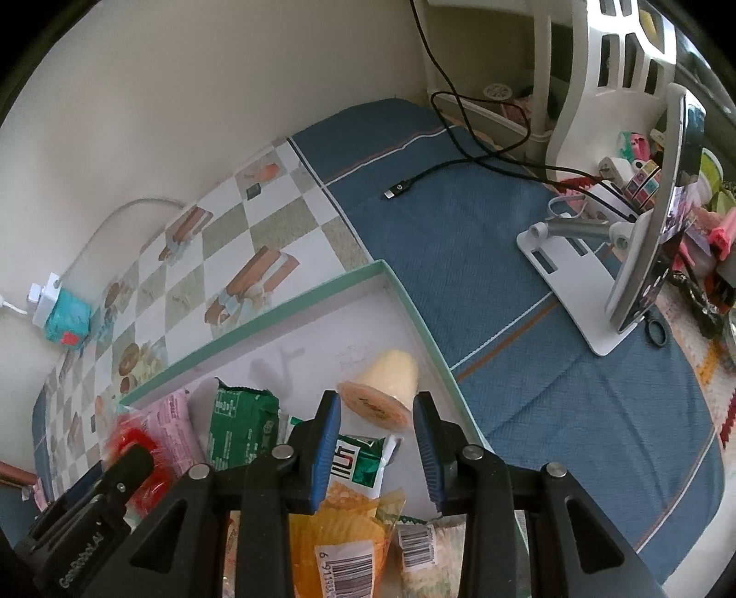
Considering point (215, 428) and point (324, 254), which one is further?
point (324, 254)

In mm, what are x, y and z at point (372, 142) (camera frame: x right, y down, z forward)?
(0, -217, 288)

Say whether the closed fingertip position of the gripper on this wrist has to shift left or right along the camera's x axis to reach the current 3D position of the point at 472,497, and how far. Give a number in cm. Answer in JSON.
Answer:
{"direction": "right", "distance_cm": 2.4}

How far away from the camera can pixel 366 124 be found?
1.017ft

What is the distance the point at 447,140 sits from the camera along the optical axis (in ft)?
0.870

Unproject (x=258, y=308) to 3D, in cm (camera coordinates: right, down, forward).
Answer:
(-9.6, -1.3, 22.4)

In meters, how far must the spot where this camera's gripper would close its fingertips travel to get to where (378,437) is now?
0.045

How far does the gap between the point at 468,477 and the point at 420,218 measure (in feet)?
0.675

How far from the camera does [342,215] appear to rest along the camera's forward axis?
0.801 feet

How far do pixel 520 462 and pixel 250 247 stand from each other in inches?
11.40

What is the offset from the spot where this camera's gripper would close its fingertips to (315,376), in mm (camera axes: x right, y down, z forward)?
(-40, -1, 59)

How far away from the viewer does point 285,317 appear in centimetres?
19.2

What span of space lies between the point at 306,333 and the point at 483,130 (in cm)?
33.1

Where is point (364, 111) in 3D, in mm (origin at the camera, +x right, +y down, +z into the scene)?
(-13, -314, 331)

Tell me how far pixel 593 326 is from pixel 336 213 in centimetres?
23.3

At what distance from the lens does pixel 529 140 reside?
236 millimetres

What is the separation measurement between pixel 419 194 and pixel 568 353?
0.598ft

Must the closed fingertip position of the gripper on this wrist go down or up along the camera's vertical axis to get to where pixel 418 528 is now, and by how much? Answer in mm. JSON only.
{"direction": "down", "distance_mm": 66}

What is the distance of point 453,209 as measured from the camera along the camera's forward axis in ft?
0.727

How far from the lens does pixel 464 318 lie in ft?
0.602

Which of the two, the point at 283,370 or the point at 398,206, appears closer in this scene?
the point at 283,370

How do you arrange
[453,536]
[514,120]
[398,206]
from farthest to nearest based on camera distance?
[514,120] → [398,206] → [453,536]

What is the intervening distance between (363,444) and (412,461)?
0.117 ft

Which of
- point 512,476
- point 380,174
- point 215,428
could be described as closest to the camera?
point 512,476

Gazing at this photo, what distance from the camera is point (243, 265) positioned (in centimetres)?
24.7

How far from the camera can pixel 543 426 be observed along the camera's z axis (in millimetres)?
145

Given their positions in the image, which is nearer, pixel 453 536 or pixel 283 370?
pixel 453 536
